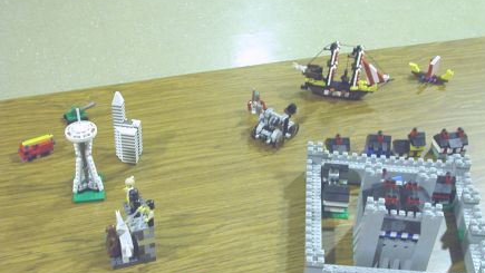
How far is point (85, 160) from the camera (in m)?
1.06
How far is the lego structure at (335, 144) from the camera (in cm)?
122.5
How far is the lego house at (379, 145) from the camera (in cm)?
123.7
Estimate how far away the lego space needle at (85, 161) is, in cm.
109.0
